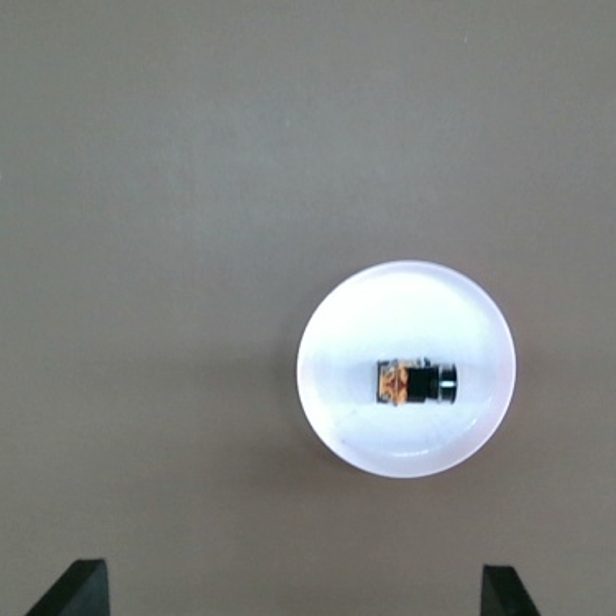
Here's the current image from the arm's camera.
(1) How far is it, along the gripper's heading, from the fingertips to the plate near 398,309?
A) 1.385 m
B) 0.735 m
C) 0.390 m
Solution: C
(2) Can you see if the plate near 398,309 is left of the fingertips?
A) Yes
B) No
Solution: B
